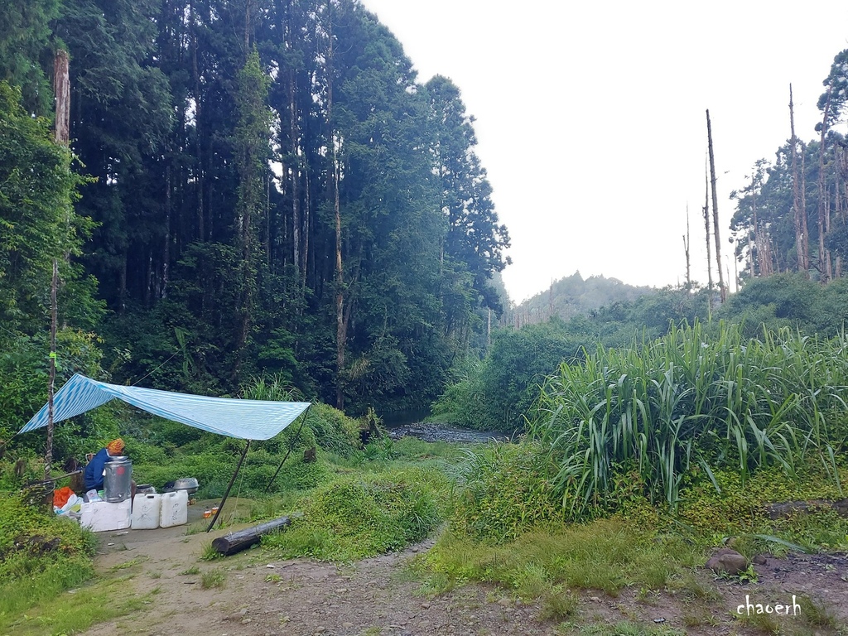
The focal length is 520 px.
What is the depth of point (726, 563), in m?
3.619
